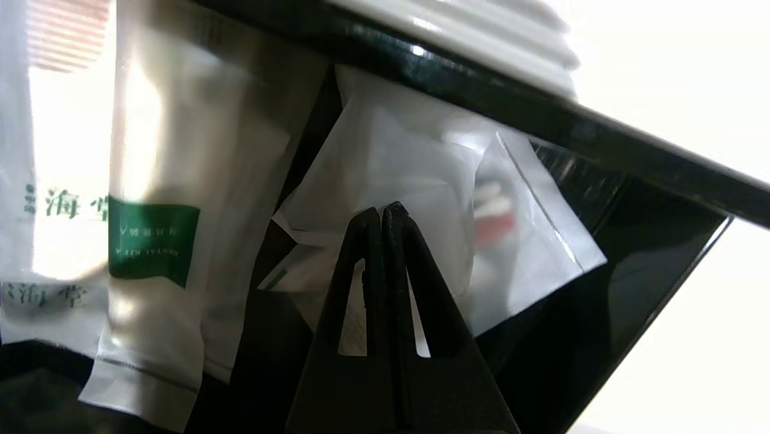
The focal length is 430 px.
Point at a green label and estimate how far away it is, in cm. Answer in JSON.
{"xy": [151, 228], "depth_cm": 13.1}
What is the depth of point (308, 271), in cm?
14.7
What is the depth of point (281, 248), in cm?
14.6
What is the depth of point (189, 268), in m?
0.139
